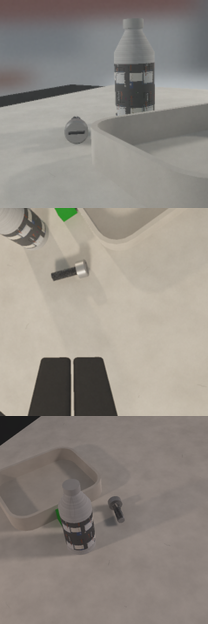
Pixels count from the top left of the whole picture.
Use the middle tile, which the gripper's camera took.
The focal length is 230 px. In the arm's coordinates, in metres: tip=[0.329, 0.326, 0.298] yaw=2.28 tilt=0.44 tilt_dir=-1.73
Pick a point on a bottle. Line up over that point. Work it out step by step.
Bottle: pixel (17, 226)
Where the gripper would land: (123, 329)
Gap right in the image ≈ -0.145 m
Gap up in the image ≈ 0.156 m
Image right, in the arm's axes = (cos(yaw), sin(yaw)) = (cos(2.28), sin(2.28)) = (-0.651, 0.759)
Image up, in the arm's axes = (-sin(yaw), cos(yaw)) = (-0.759, -0.651)
Move = gap right × image right + gap up × image up = -0.145 × (-0.651, 0.759) + 0.156 × (-0.759, -0.651) = (-0.024, -0.212) m
New position = tip + move = (0.329, 0.326) + (-0.024, -0.212) = (0.305, 0.114) m
Distance to move = √((-0.024)² + (-0.212)²) = 0.213 m
Already lined up (within 0.02 m)? 0.213 ≥ 0.02, so no
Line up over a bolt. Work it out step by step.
Bolt: pixel (69, 273)
Where the gripper would land: (123, 329)
Gap right in the image ≈ -0.090 m
Gap up in the image ≈ 0.097 m
Image right, in the arm's axes = (cos(yaw), sin(yaw)) = (cos(2.28), sin(2.28)) = (-0.651, 0.759)
Image up, in the arm's axes = (-sin(yaw), cos(yaw)) = (-0.759, -0.651)
Move = gap right × image right + gap up × image up = -0.090 × (-0.651, 0.759) + 0.097 × (-0.759, -0.651) = (-0.015, -0.131) m
New position = tip + move = (0.329, 0.326) + (-0.015, -0.131) = (0.314, 0.195) m
Distance to move = √((-0.015)² + (-0.131)²) = 0.132 m
Already lined up (within 0.02 m)? 0.132 ≥ 0.02, so no
